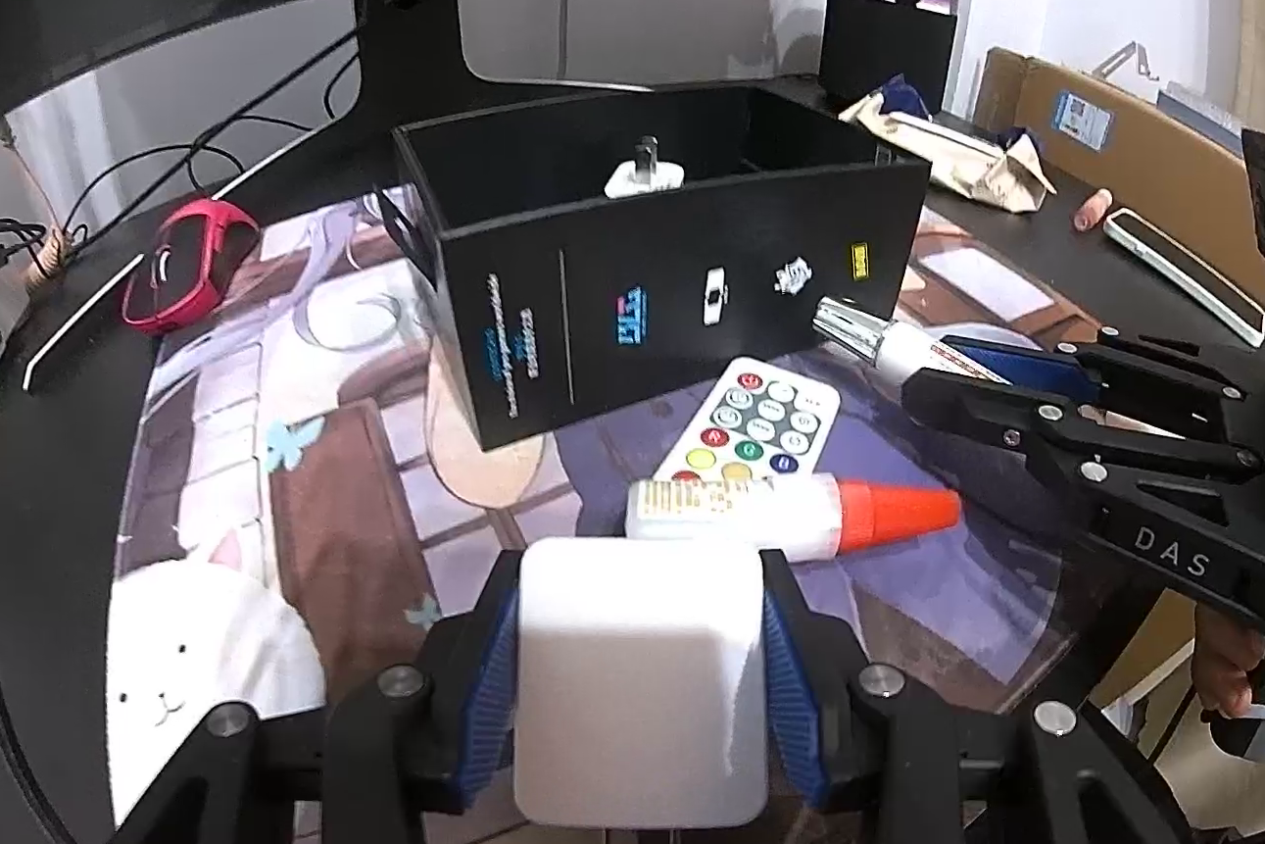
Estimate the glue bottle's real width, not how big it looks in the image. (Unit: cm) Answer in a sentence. I'd estimate 2.1 cm.
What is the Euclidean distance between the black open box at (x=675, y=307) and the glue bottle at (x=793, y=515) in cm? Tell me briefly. Best guess: 7.5 cm.
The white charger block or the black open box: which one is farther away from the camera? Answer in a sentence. The black open box is further away.
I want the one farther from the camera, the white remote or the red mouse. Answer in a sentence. I think the red mouse.
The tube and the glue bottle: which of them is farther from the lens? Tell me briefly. the tube
